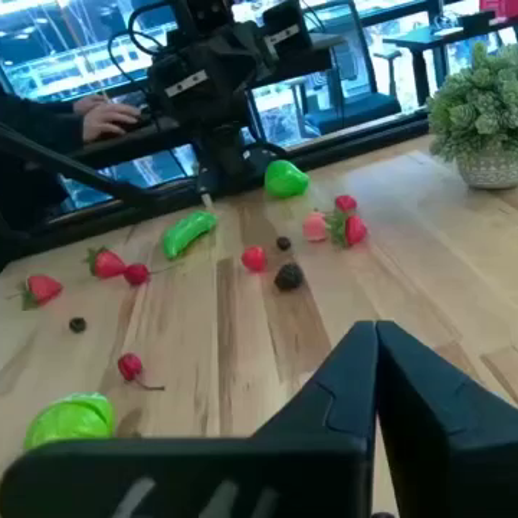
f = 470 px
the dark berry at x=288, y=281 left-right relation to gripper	Left.
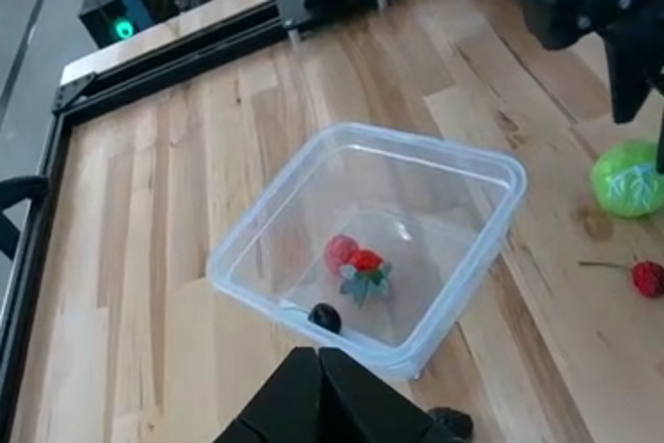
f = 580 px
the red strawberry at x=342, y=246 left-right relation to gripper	Right.
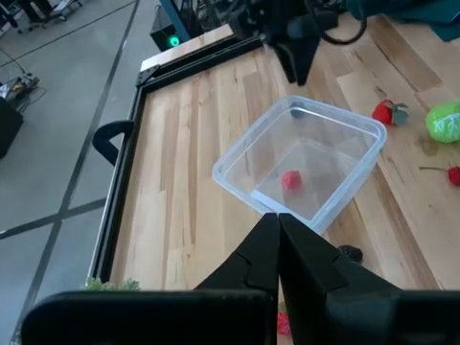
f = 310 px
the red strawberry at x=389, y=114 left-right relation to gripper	Right.
